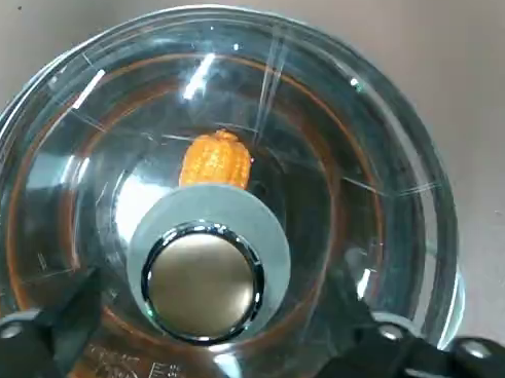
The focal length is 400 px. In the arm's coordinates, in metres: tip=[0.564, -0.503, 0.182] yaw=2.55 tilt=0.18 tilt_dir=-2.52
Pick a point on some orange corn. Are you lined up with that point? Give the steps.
Orange corn: at (216, 158)
Going straight down, the gripper lands at: (216, 275)
Error right in the picture ≈ -0.001 m
Error up in the picture ≈ 0.046 m
Picture right, in the arm's axes = (cos(yaw), sin(yaw)) = (cos(2.55), sin(2.55)) = (-0.830, 0.558)
Picture up, in the arm's axes = (-sin(yaw), cos(yaw)) = (-0.558, -0.830)
Move = error right × picture right + error up × picture up = -0.001 × (-0.830, 0.558) + 0.046 × (-0.558, -0.830) = (-0.025, -0.039) m
Target = tip + move = (0.564, -0.503) + (-0.025, -0.039) = (0.539, -0.542) m
Length of the move = √((-0.025)² + (-0.039)²) = 0.046 m
Lined up (within 0.02 m)? 0.046 ≥ 0.02, so no
